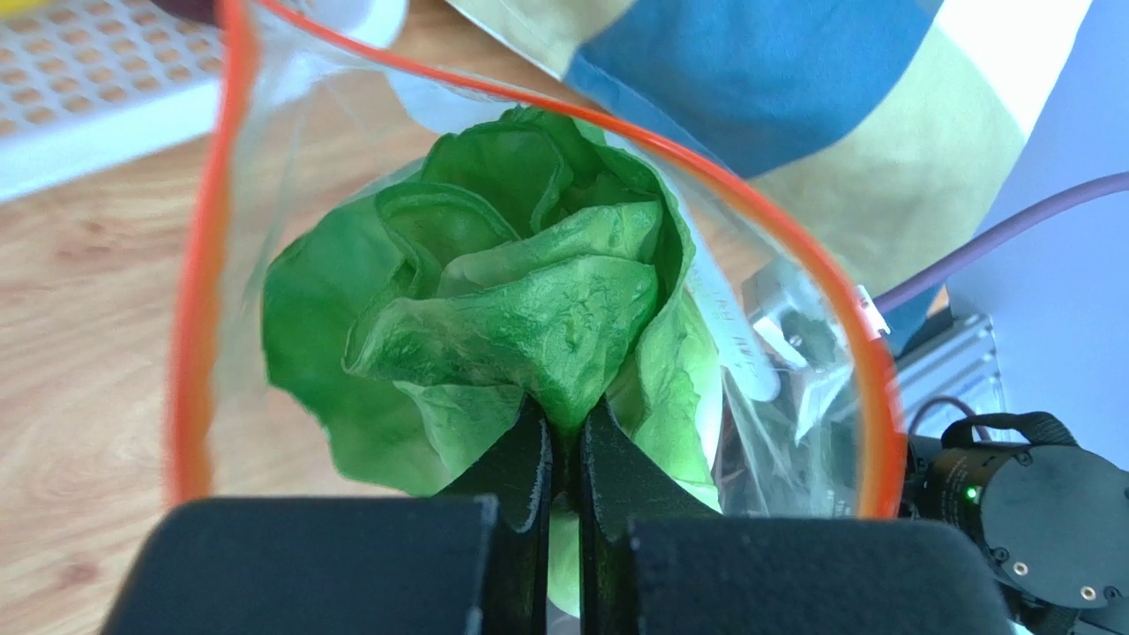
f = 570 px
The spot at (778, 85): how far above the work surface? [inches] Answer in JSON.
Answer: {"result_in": 4.5}
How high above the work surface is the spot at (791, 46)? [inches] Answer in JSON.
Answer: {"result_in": 5.0}
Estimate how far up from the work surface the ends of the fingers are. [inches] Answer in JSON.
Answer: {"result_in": 9.4}
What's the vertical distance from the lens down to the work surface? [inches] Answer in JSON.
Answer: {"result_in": 14.6}
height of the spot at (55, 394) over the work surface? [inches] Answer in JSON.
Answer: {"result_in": 0.0}
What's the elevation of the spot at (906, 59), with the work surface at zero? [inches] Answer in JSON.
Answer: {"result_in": 5.8}
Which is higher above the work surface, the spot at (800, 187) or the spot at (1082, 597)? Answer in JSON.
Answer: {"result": "spot at (1082, 597)"}
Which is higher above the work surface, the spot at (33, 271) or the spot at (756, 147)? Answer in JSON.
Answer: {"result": "spot at (756, 147)"}
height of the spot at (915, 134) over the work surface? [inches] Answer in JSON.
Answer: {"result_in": 5.3}
